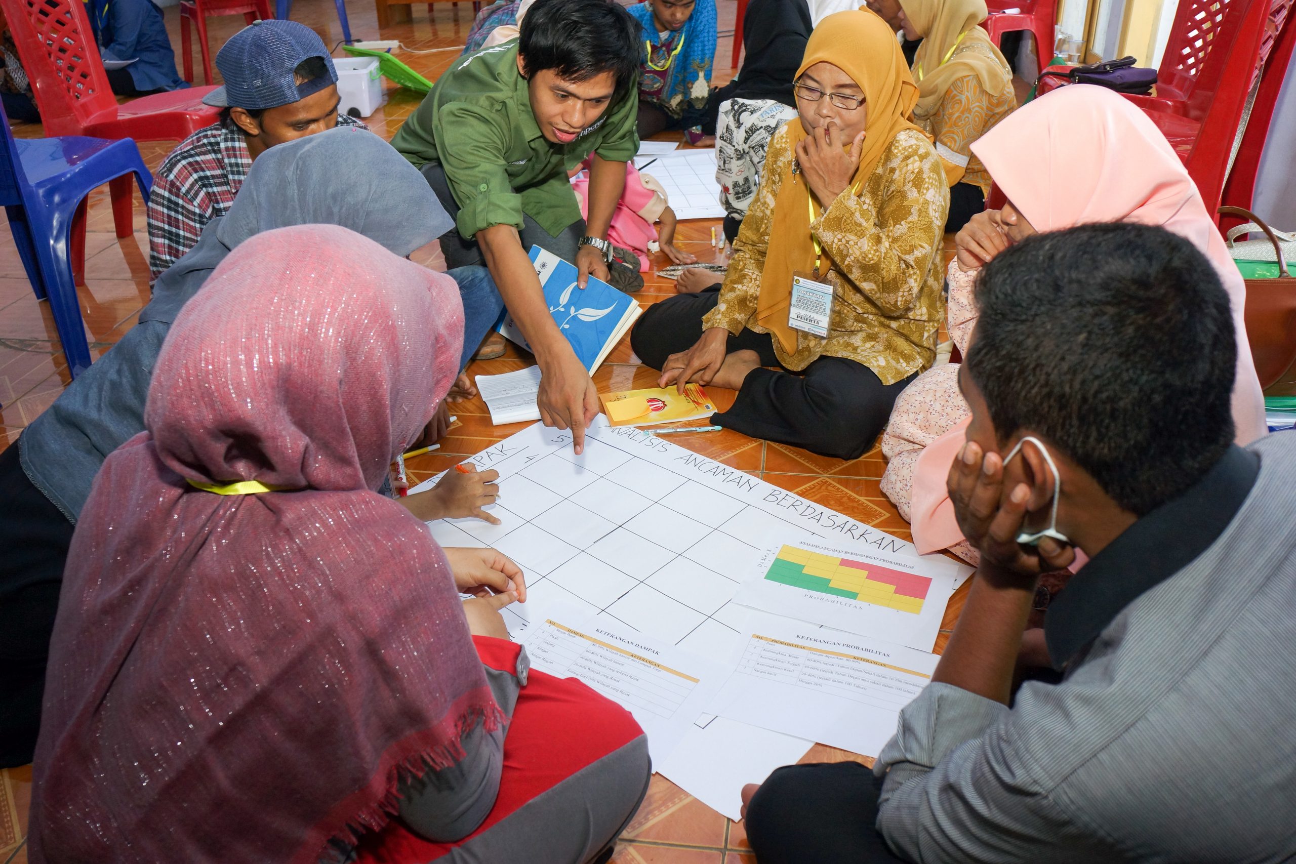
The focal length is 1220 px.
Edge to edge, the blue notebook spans 0.7 feet.
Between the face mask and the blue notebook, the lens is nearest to the face mask.
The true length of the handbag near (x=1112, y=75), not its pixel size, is 0.9 feet.
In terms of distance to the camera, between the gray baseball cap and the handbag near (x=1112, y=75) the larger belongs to the handbag.
